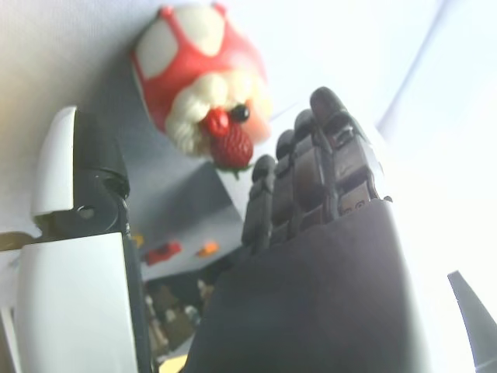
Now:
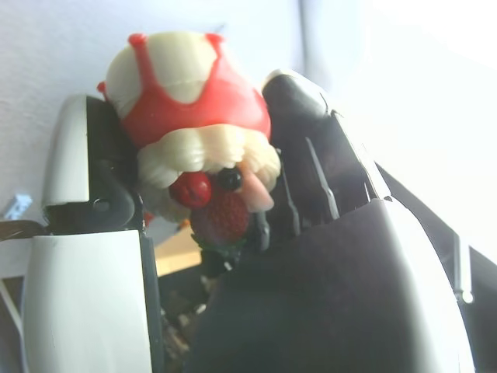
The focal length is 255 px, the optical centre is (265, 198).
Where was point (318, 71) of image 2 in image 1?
[398, 132]
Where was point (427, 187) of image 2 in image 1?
[485, 280]
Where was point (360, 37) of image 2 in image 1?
[477, 121]
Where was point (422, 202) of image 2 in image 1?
[472, 290]
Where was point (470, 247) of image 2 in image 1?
out of view
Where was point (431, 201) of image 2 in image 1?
[484, 293]
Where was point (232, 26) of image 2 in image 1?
[339, 87]
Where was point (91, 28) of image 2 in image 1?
hidden
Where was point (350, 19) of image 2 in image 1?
[475, 100]
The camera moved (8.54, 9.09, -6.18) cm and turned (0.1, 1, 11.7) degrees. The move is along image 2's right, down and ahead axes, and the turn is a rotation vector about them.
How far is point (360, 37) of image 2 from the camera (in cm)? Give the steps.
In image 1: (477, 121)
Lens distortion: small
Without the rotation = (477, 121) rotated by (-0.1, -1, -11.7) degrees = (450, 82)
Disparity in x = 450 - 360 = 90 px
Pixels from centre = 450 - 265 = 185 px
Depth = (focal length × move right - pixels from centre × move ahead) / disparity = (255 × 8.54 - 185 × (-6.18)) / 90 = (2177.7 - (-1143.3)) / 90 = 3321 / 90 = 36.9 cm
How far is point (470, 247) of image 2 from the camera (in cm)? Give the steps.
In image 1: out of view, so can't triangulate
Depth by eye ≈ 53.7 cm
